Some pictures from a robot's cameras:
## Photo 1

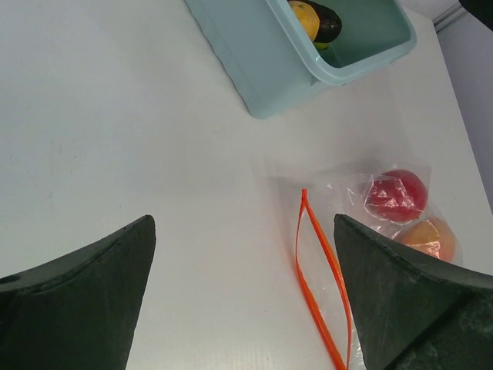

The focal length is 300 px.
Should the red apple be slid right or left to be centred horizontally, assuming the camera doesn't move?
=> left
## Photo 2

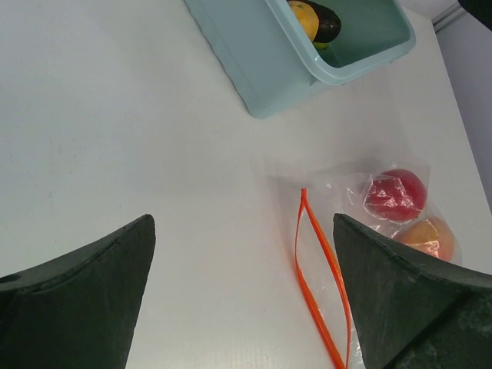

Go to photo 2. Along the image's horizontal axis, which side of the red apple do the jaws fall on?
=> left
